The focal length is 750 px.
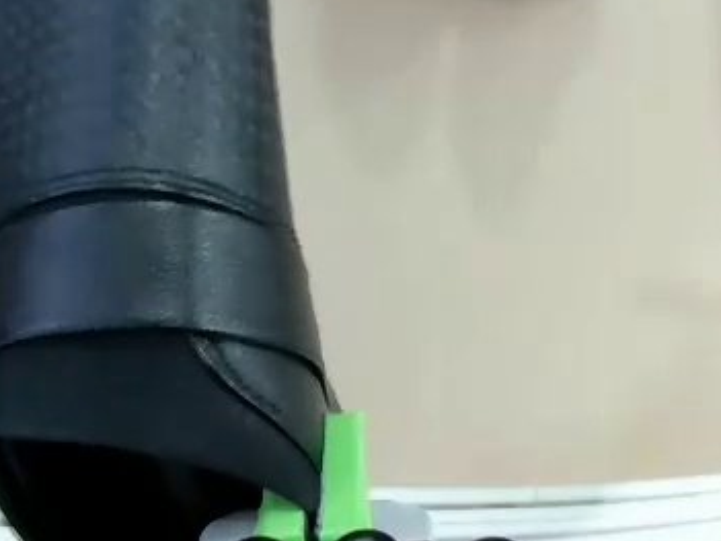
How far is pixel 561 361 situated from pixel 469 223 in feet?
0.382

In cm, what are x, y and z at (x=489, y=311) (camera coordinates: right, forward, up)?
(8.5, 48.6, -2.7)

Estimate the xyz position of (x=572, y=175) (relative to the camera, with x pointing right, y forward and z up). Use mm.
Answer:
(148, 506, 65)

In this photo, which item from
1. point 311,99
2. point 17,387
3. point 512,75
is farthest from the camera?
point 512,75

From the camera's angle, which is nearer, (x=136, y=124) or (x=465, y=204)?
(x=136, y=124)

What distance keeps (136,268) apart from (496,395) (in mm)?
406

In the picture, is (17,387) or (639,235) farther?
(639,235)

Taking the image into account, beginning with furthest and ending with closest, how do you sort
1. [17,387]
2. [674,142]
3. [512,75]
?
1. [674,142]
2. [512,75]
3. [17,387]

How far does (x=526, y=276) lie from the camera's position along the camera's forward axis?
0.494m

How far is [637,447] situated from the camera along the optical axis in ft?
1.703

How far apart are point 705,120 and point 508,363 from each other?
258 millimetres

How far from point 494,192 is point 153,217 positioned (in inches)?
15.67

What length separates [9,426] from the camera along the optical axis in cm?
10.3

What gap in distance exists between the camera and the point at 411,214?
1.548ft

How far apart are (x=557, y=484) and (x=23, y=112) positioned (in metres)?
0.465

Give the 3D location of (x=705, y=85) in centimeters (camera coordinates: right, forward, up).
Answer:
(27.9, 54.6, 14.6)

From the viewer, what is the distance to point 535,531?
2.113 ft

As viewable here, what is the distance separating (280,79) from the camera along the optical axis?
451mm

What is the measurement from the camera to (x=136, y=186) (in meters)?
0.112

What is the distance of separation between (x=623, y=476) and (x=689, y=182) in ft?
0.744

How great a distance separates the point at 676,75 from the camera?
1.763 feet

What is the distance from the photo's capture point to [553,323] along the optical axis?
50.0 cm

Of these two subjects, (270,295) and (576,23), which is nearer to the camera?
(270,295)
